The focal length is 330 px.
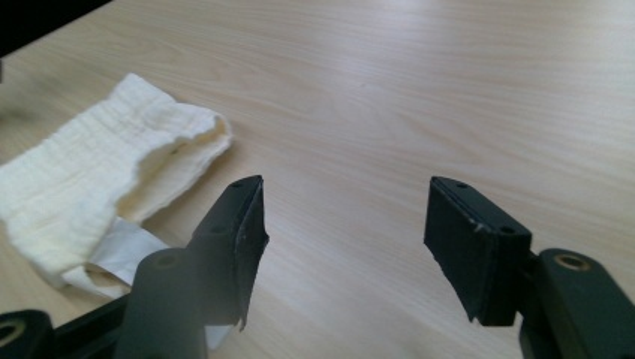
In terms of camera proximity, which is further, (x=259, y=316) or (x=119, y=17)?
(x=119, y=17)

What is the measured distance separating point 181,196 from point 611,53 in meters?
0.324

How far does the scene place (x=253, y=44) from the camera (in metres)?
0.342

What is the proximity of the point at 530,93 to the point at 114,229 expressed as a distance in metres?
0.288

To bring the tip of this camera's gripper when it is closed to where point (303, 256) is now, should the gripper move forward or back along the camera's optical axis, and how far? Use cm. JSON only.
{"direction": "forward", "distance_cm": 6.3}

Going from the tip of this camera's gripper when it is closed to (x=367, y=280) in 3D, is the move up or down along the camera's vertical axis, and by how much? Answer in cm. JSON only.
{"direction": "down", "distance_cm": 4.4}

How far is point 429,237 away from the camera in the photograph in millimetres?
105

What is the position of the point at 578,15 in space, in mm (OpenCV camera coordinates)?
(221, -138, 272)

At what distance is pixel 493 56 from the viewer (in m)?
0.258

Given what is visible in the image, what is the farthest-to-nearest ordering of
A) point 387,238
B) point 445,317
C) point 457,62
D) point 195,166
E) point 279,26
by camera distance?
point 279,26 > point 457,62 > point 195,166 > point 387,238 > point 445,317

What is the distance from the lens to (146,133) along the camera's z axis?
0.245 meters

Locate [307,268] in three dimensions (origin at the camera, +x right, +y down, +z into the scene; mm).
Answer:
(-5, 47, 171)

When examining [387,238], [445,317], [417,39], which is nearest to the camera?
[445,317]

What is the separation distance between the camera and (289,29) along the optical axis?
35.1cm

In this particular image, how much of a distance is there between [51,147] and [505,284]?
1.029 ft

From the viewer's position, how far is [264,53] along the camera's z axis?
32.6cm

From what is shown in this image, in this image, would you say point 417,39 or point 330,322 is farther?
point 417,39

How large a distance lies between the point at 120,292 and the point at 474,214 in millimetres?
187

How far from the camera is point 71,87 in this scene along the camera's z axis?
14.16 inches

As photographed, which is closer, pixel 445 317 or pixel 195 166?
pixel 445 317

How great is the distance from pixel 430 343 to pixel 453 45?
0.240m

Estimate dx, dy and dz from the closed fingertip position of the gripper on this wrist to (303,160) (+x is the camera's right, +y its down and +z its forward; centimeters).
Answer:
(-1.8, -1.9, 10.8)

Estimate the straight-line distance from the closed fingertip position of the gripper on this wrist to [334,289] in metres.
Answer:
0.068

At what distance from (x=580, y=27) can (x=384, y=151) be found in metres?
0.205

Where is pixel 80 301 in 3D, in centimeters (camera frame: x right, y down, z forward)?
(-13.4, 6.9, 18.2)

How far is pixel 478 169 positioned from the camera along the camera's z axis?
19.1cm

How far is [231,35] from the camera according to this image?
1.200 ft
